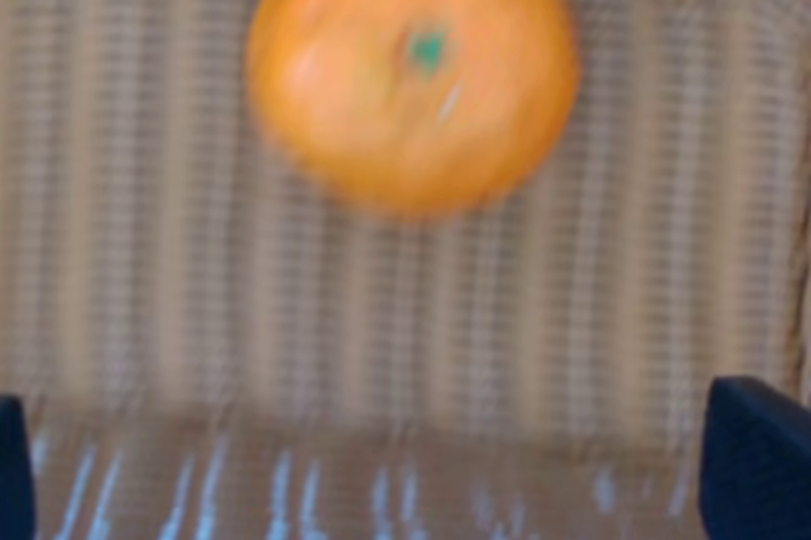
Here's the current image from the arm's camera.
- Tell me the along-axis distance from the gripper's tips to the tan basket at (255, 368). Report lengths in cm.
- approx. 10.4 cm
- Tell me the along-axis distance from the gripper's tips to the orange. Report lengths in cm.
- approx. 8.5 cm
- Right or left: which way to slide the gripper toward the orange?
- right
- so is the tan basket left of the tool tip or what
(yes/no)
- yes
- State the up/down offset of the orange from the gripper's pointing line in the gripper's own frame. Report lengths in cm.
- up by 3.0 cm
